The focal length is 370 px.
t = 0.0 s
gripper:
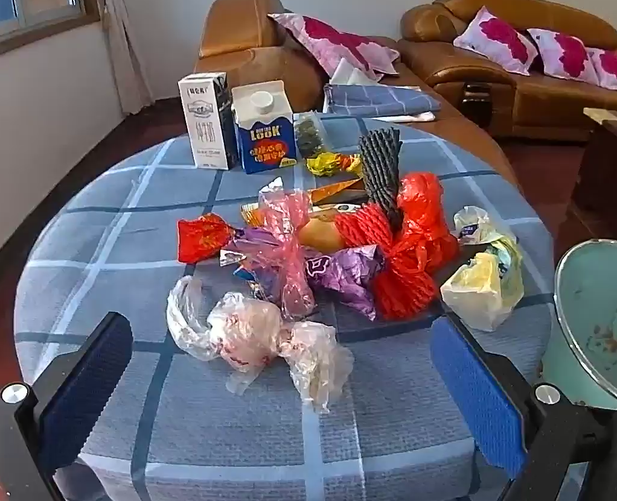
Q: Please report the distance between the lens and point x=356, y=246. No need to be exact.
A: 31 cm
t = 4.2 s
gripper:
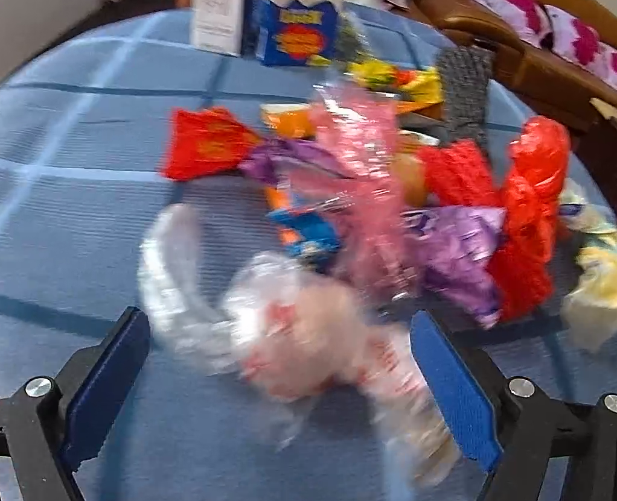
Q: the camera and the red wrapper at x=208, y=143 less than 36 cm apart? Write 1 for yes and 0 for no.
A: 1
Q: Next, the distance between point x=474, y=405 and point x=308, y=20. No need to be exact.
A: 34 cm
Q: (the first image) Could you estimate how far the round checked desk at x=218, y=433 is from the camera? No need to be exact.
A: 21 cm
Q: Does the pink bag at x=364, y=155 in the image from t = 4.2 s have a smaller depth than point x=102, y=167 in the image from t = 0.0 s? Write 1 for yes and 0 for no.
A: 1
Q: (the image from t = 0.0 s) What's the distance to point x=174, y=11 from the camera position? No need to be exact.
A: 211 cm
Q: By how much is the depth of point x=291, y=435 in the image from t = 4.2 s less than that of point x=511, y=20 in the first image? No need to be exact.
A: 176 cm
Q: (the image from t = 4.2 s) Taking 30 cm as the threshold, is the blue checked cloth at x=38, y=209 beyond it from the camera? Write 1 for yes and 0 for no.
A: 0
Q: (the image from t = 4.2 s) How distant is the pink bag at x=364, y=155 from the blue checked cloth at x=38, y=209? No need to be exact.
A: 18 cm
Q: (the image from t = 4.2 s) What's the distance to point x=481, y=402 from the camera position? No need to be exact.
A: 7 cm
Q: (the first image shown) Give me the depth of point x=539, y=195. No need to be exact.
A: 149 cm
